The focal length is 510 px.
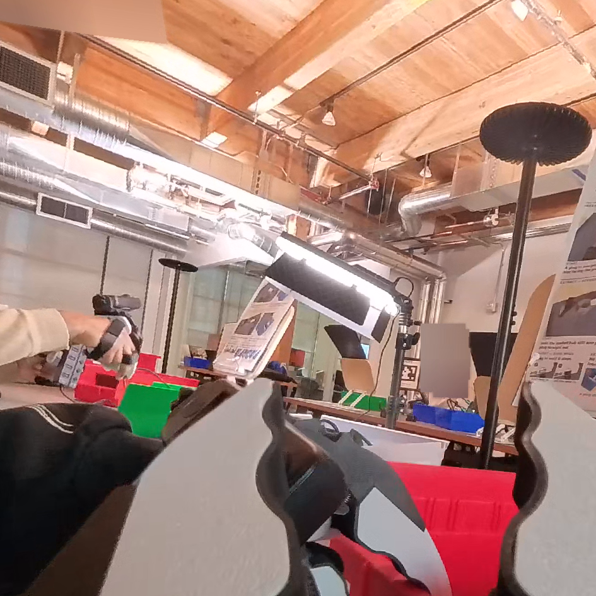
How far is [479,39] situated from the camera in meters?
3.938

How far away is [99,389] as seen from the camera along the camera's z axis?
1175 millimetres

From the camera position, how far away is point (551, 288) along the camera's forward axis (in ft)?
2.331

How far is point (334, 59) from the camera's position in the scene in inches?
156.89

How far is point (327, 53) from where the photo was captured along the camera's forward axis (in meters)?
3.943

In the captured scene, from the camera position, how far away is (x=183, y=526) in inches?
3.19

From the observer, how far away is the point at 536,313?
71.2cm

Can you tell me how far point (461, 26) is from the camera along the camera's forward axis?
3876 millimetres
